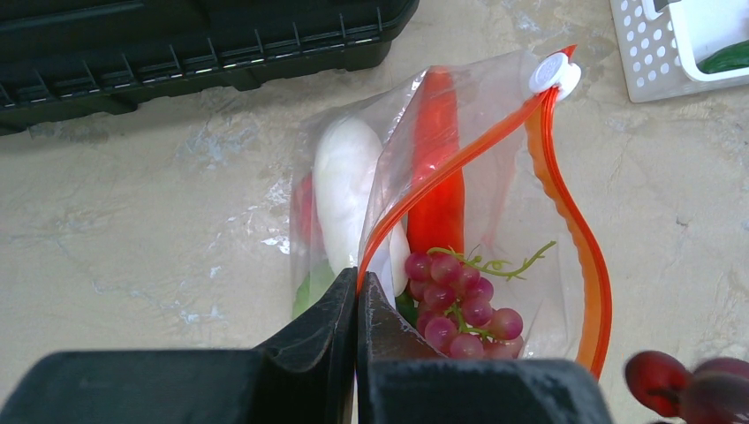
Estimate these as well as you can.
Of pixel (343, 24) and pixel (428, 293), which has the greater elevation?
pixel (428, 293)

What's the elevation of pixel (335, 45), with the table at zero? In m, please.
0.107

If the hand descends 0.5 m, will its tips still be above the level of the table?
Nope

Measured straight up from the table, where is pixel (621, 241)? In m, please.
0.000

